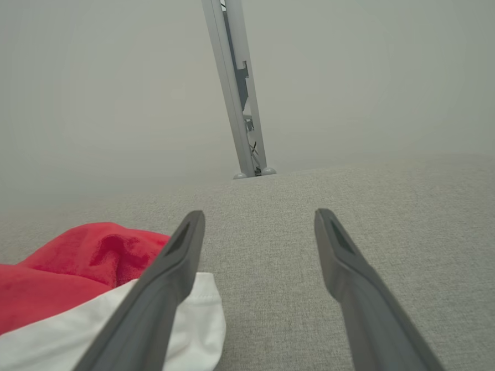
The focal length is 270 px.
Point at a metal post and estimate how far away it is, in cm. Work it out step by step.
Location: (234, 83)
Edges: (219, 76), (252, 70)
Apparent span = sqrt((252 - 219)**2 + (76 - 70)**2) = 34 px
True span ~ 7.6 cm
Distance from the camera = focal length * true span / apparent span = 270 * 7.6 / 34 = 60.4 cm
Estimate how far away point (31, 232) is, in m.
0.37
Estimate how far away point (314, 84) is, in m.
0.61
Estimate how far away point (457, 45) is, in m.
0.56
